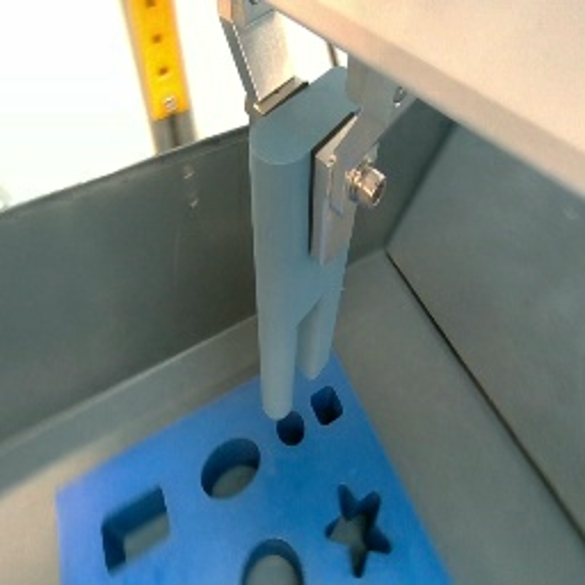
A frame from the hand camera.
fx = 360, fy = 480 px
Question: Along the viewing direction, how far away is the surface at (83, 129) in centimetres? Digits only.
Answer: 34.1

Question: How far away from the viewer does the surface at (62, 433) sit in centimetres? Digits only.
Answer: 32.1

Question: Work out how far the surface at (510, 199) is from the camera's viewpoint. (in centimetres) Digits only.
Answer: 35.1

